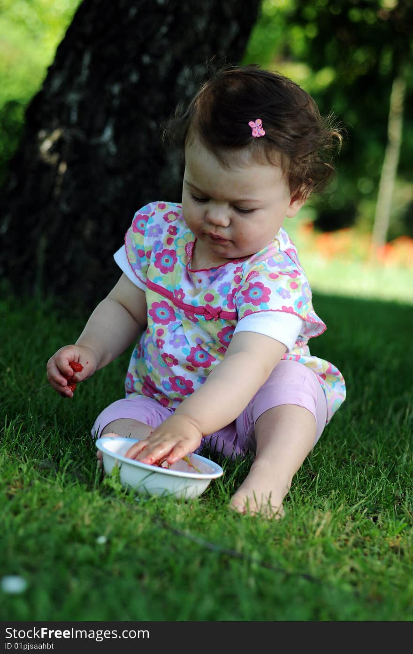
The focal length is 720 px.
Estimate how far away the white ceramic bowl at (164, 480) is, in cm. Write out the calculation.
Edge pixels: (95, 444), (222, 476)
Actual size: about 29.3 cm
Size in the image = sqrt((222 - 95)^2 + (476 - 444)^2) = 131 px
Depth = focal length * actual size / size in the image = 720 * 29.3 / 131 = 161.0 cm
